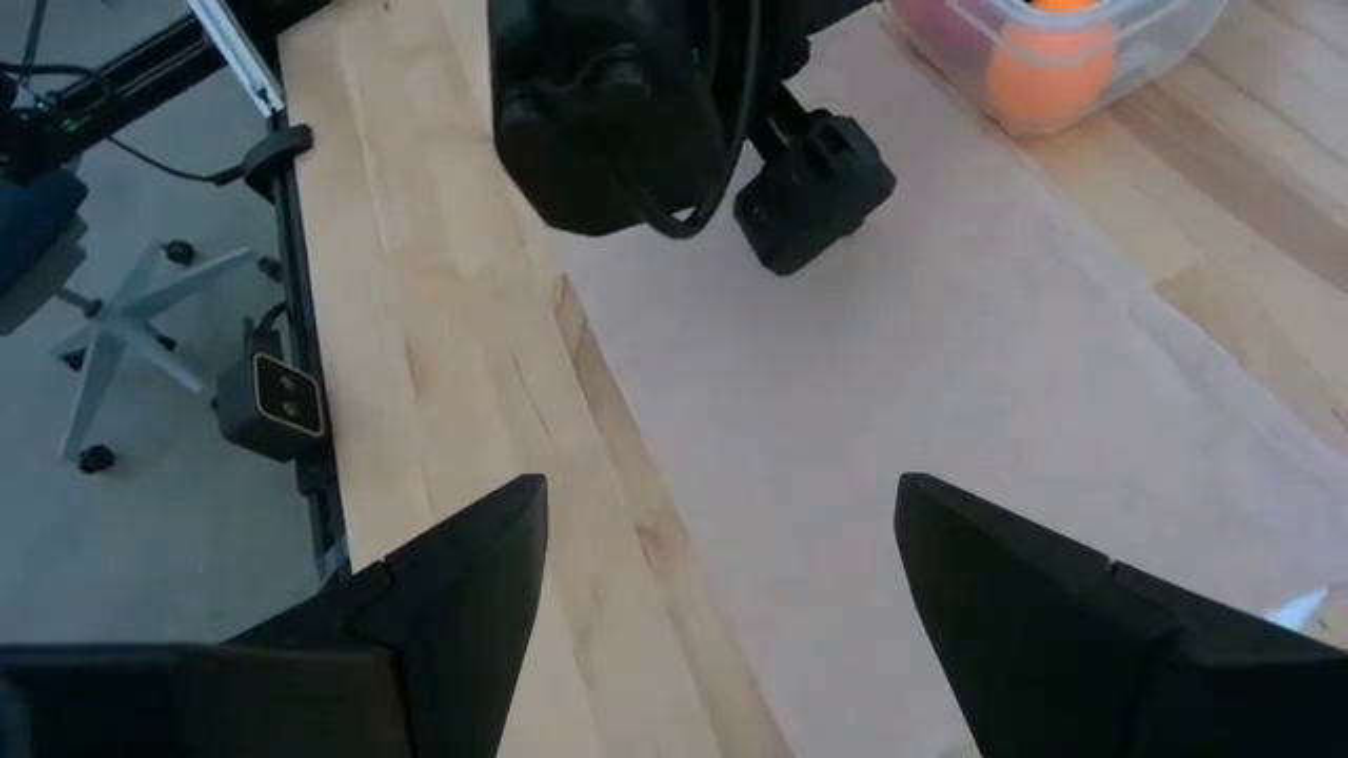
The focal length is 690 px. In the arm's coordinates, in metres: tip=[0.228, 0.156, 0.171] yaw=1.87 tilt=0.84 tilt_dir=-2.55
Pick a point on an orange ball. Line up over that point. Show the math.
Orange ball: at (1049, 66)
Where the gripper would land: (840, 623)
Gap right in the image ≈ 0.118 m
Gap up in the image ≈ 0.226 m
Image right, in the arm's axes = (cos(yaw), sin(yaw)) = (cos(1.87), sin(1.87)) = (-0.295, 0.956)
Image up, in the arm's axes = (-sin(yaw), cos(yaw)) = (-0.956, -0.295)
Move = gap right × image right + gap up × image up = 0.118 × (-0.295, 0.956) + 0.226 × (-0.956, -0.295) = (-0.251, 0.046) m
Goal = tip + move = (0.228, 0.156) + (-0.251, 0.046) = (-0.023, 0.202) m
Length of the move = √((-0.251)² + 0.046²) = 0.255 m
Already lined up (within 0.02 m)? 0.255 ≥ 0.02, so no
